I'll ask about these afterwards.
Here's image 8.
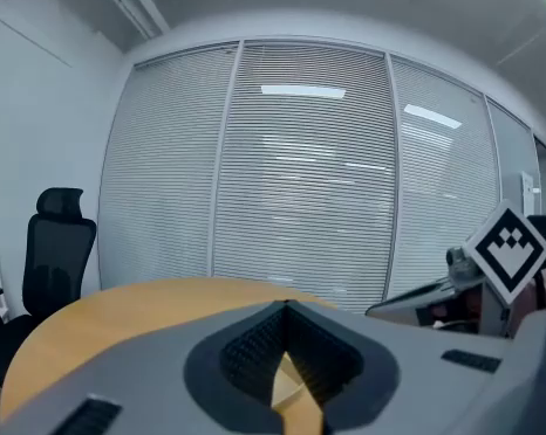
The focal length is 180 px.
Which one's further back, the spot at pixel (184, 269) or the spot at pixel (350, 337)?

spot at pixel (184, 269)

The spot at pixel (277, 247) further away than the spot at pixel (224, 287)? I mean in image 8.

Yes.

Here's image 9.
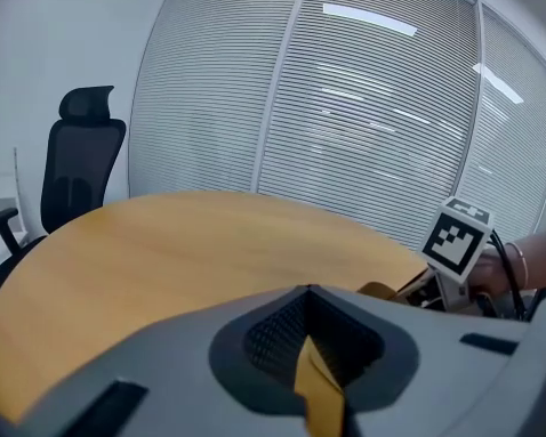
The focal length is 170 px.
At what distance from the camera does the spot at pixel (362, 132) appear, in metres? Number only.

0.613

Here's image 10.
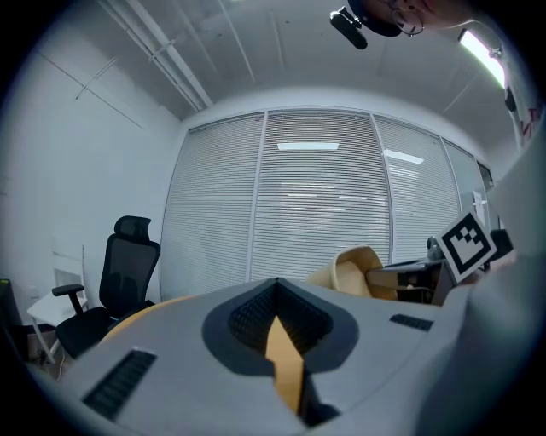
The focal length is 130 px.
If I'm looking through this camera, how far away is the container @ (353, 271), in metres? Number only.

0.187

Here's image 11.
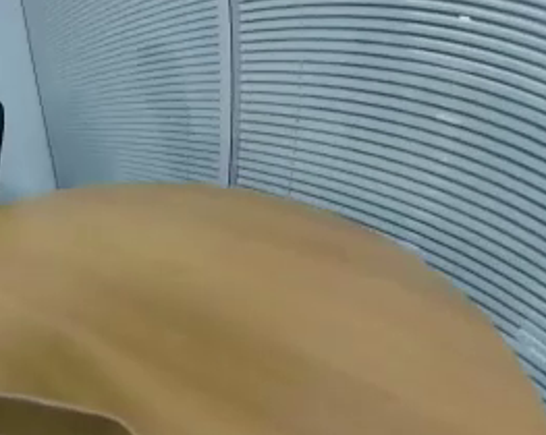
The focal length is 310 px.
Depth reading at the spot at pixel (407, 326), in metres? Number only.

0.310

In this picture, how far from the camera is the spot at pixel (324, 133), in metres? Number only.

0.630

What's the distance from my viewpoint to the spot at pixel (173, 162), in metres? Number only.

0.857

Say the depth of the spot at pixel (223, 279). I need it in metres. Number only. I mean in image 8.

0.841

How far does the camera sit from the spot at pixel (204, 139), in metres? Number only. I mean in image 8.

0.910

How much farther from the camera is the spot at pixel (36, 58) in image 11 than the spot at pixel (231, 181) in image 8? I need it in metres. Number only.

0.146

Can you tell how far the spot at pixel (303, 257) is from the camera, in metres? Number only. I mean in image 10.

0.784

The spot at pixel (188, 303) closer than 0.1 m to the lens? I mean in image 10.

Yes.

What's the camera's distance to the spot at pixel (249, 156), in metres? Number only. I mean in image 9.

0.788

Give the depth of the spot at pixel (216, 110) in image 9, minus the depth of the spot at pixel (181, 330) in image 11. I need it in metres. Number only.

0.505

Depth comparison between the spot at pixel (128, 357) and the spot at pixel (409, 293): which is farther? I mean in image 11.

spot at pixel (409, 293)

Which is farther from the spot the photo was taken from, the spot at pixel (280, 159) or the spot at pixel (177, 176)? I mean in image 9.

spot at pixel (177, 176)

